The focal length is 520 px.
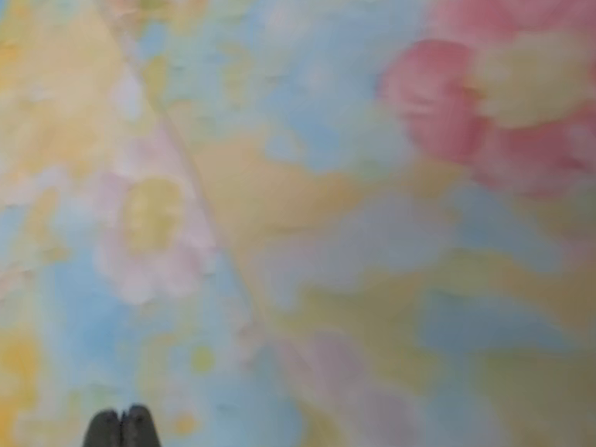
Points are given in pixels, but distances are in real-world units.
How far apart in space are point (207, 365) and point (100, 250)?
0.157 feet

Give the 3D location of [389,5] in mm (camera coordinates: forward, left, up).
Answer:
(145, -23, 54)

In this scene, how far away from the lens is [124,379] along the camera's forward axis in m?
0.157

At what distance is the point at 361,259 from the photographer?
14.4 cm

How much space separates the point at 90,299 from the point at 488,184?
0.114m

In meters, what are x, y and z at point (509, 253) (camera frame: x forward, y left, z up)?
(0.137, -0.043, -0.005)

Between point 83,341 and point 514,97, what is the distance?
0.438 feet

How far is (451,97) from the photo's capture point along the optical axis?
0.141 metres

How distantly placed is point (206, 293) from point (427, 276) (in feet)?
0.184

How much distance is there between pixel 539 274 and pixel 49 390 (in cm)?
13.9

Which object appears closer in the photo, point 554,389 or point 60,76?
point 554,389

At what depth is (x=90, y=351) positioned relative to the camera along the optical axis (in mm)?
161

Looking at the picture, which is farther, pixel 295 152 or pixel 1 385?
pixel 1 385

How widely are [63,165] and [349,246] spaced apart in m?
0.098

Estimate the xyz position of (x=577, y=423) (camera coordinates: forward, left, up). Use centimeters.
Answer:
(13.3, -5.1, -3.5)

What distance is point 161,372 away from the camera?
15.5 centimetres

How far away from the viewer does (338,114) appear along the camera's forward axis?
5.79 inches

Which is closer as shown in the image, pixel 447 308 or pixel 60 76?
pixel 447 308

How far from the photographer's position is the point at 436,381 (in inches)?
5.45

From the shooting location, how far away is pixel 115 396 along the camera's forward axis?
15.8 centimetres

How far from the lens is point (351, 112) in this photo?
0.146 meters
